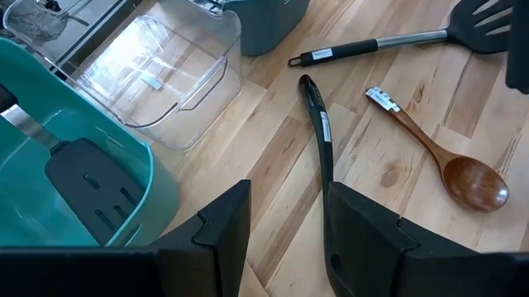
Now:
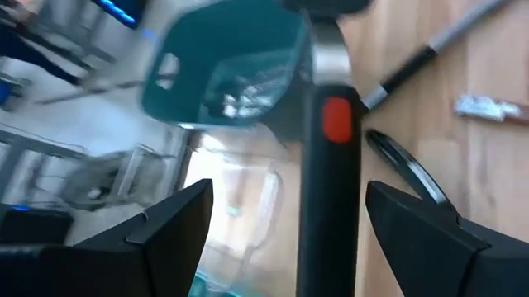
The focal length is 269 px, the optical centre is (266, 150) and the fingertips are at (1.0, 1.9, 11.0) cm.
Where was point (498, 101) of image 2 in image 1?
[391, 101]
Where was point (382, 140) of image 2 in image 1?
[311, 87]
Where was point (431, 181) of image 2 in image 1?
[328, 128]
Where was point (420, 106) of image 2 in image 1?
[347, 79]
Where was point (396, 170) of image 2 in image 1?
[309, 111]
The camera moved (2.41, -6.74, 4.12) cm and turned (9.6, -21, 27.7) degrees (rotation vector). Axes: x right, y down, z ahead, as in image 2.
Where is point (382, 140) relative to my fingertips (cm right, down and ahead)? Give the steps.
Match in image 1: (311, 87)
Lens distortion: small
Without the rotation = (311, 87) rotated by (-9.6, 21, -27.7) degrees = (388, 88)
Shift in y = 88 - 140 = -52 px
Pixels from centre = 88 - 150 = -62 px
Depth = (focal length * move down - pixels from centre * move ahead) / shift = (269 * (-6.74) - (-62) * 4.12) / (-52) = (-1813.06 - (-255.44)) / (-52) = -1557.62 / (-52) = 30.0 cm
Right of the camera = (x - centre x) * depth / focal length = (382 - 266) * 30.0 / 269 = 12.9 cm
Down from the camera = (y - centre y) * depth / focal length = (140 - 150) * 30.0 / 269 = -1.1 cm
Offset = (right, down, depth) - fingertips = (12.9, -1.1, 30.0) - (1.0, 1.9, 11.0) = (11.9, -3.0, 19.0) cm
Between the fingers? no
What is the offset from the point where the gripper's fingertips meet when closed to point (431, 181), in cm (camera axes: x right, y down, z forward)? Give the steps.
Match in image 1: (328, 128)
Lens distortion: small
Without the rotation = (328, 128) rotated by (-9.6, 21, -27.7) degrees = (432, 116)
Shift in y = 116 - 181 = -65 px
Pixels from centre = 116 - 150 = -34 px
Depth = (focal length * move down - pixels from centre * move ahead) / shift = (269 * (-6.74) - (-34) * 4.12) / (-65) = (-1813.06 - (-140.08)) / (-65) = -1672.98 / (-65) = 25.7 cm
Right of the camera ≈ 16.0 cm
Down from the camera ≈ 3.0 cm
Offset = (right, down, depth) - fingertips = (16.0, 3.0, 25.7) - (1.0, 1.9, 11.0) = (15.0, 1.1, 14.7) cm
Between the fingers? no
